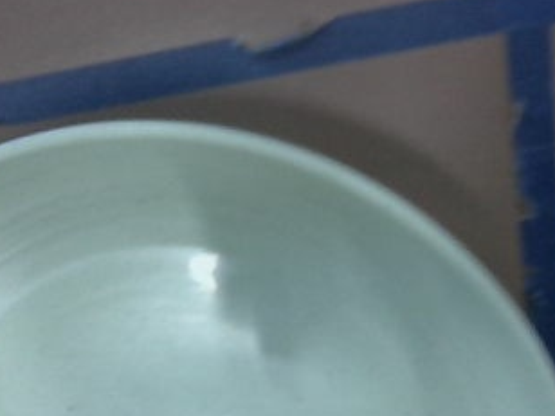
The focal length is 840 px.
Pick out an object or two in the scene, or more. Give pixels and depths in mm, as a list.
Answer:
- plate (199, 159): 179 mm

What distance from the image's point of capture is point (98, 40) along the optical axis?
0.646ft

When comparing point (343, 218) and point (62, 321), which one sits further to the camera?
point (62, 321)

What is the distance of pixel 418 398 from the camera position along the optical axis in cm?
19.1

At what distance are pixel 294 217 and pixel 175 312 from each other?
39 millimetres

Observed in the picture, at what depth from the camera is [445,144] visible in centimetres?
18.9

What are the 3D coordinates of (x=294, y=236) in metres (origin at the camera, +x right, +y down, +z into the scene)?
(0.004, 0.006, 0.184)

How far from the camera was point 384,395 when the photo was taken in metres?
0.193

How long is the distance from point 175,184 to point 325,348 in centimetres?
5.1

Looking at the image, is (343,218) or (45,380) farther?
(45,380)

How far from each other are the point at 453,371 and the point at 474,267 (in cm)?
2.9

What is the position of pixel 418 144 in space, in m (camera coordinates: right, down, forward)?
(0.032, -0.014, 0.190)

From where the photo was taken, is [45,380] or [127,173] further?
[45,380]

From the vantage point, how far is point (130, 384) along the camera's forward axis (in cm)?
20.4

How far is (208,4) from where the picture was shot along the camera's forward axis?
192 mm

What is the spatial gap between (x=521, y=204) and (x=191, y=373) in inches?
3.42

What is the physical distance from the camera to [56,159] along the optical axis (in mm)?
183

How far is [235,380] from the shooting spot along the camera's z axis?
0.200 meters
